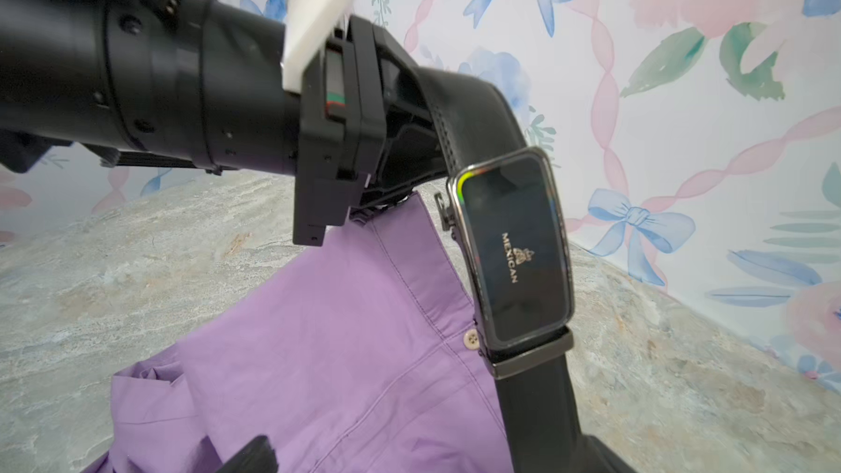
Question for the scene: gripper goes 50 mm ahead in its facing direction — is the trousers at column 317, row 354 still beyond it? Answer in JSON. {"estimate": true}
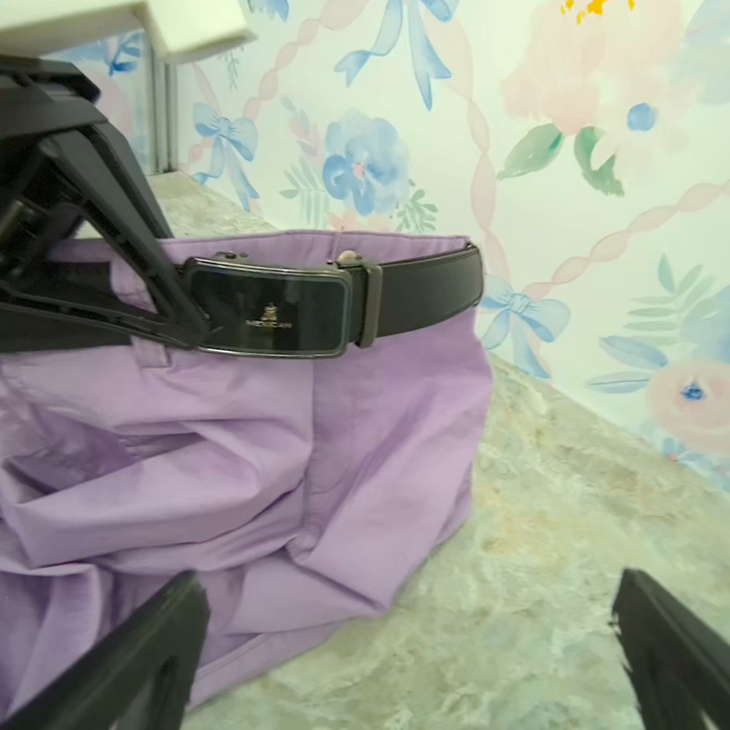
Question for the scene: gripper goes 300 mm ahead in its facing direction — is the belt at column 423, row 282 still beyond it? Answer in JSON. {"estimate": false}
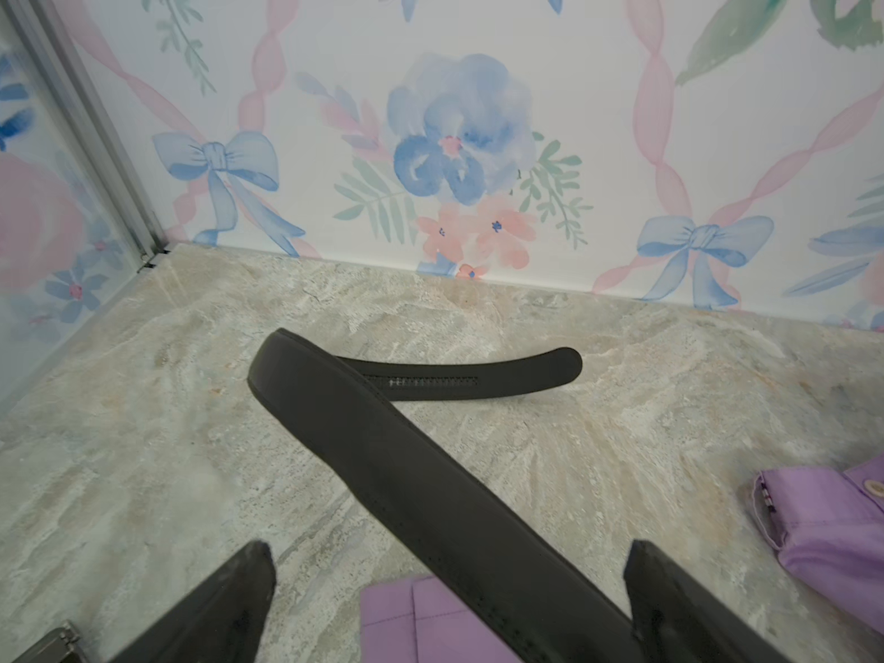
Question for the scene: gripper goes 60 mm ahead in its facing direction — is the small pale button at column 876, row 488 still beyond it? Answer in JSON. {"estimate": true}
